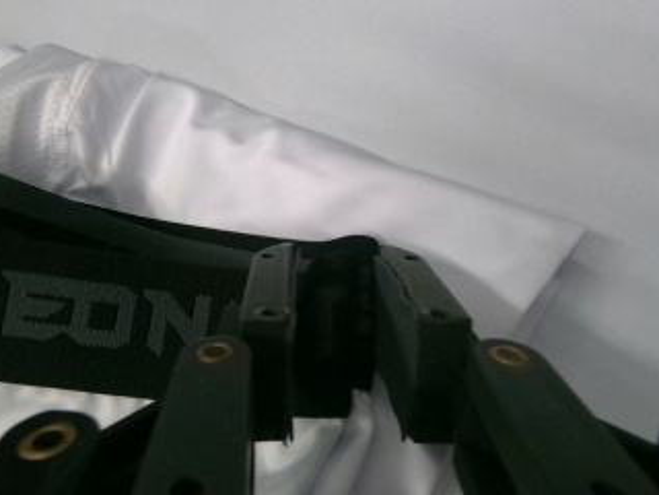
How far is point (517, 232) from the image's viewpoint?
109 millimetres

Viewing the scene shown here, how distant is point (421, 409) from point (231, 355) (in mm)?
31

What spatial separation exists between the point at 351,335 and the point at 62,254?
0.059 meters

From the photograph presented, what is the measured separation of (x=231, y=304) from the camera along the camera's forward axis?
0.294ft

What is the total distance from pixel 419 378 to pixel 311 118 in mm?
97

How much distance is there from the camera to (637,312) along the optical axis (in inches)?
3.83

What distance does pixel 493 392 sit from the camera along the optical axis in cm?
5.9

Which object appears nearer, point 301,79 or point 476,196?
point 476,196

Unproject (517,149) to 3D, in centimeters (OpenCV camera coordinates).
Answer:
(4.7, -2.5, 11.7)

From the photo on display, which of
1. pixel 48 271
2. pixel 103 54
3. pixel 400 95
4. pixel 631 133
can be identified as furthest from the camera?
pixel 103 54

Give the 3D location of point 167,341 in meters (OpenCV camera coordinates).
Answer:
(-0.033, 0.019, 0.089)

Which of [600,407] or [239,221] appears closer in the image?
[600,407]

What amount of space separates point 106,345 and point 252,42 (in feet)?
0.407

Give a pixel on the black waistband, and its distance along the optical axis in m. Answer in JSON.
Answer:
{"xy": [60, 300], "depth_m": 0.085}

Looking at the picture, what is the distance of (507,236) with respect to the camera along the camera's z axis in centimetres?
11.0

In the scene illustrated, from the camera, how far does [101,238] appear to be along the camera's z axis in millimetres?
92

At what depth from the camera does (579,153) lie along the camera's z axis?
4.40 inches

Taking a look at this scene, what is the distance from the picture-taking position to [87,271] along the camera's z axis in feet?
0.280
